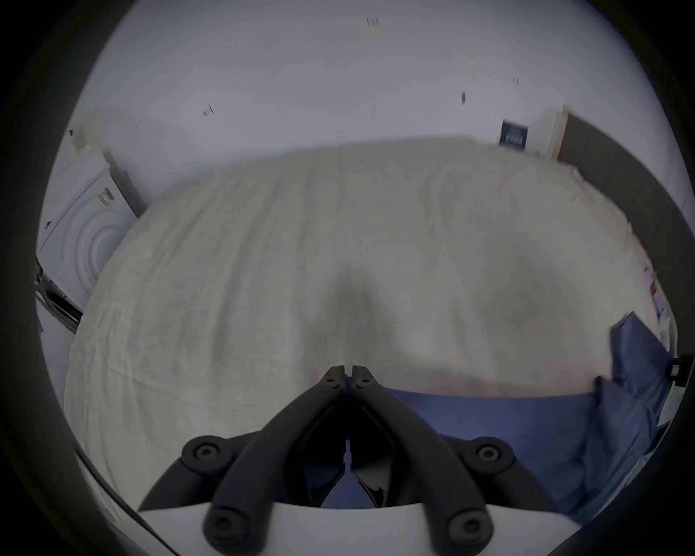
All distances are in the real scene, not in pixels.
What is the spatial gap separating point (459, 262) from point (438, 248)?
0.116 feet

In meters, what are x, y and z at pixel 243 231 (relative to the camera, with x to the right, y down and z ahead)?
(-0.191, -0.085, 0.337)

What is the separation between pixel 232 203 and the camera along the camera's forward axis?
0.422m

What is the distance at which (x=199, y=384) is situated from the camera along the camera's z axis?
0.179 meters

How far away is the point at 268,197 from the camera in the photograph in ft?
1.334

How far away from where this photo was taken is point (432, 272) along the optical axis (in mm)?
241

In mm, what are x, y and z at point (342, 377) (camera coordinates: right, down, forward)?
(-3, 50, 97)

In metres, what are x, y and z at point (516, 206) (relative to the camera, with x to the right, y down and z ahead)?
(0.350, -0.151, 0.317)

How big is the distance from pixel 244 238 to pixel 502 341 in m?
0.406

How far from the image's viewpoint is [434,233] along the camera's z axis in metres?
0.281

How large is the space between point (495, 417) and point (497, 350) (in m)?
0.073

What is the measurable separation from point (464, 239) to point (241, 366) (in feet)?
1.100

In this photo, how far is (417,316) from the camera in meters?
0.210

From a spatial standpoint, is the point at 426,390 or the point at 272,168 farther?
the point at 272,168

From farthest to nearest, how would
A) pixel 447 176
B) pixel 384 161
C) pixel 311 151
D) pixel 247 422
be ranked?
1. pixel 311 151
2. pixel 384 161
3. pixel 447 176
4. pixel 247 422

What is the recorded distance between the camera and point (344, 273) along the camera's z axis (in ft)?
0.830

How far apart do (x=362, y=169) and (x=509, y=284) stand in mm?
390

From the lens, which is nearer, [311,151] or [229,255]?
[229,255]

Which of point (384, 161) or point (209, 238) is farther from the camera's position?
point (384, 161)

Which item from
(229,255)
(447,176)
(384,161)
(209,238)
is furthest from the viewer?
(384,161)

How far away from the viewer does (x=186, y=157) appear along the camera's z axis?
1.991ft

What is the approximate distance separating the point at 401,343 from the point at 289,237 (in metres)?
0.223

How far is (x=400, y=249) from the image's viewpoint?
26.7 centimetres
